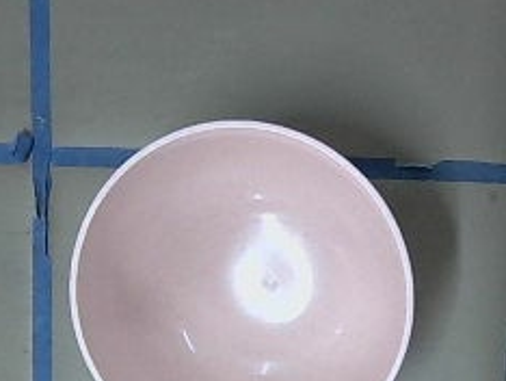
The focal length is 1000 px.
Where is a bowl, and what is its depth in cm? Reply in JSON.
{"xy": [243, 284], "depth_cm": 49.2}
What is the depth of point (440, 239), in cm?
48.9
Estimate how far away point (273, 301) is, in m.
0.492
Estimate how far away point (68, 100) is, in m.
0.494
